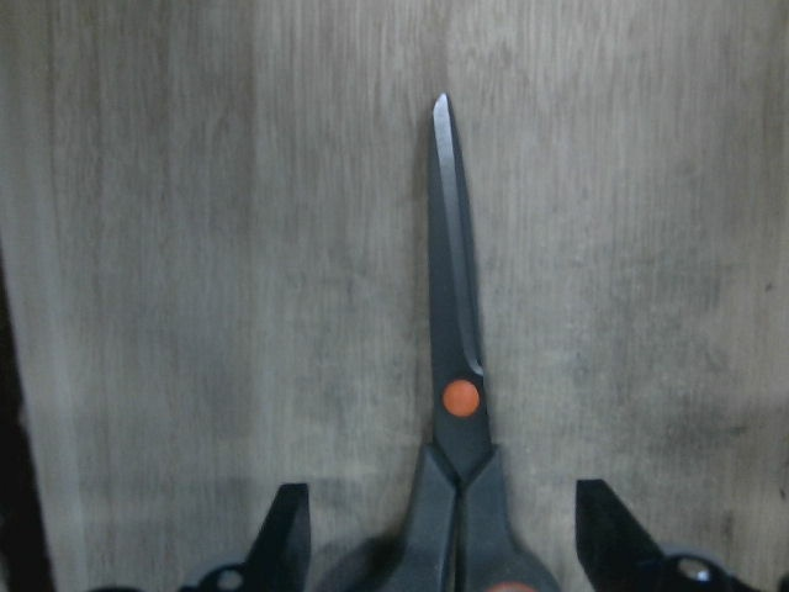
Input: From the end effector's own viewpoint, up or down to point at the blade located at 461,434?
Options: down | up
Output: up
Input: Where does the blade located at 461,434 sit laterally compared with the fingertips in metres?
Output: Right by 0.006 m.
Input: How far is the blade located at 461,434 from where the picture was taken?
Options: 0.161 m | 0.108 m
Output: 0.161 m
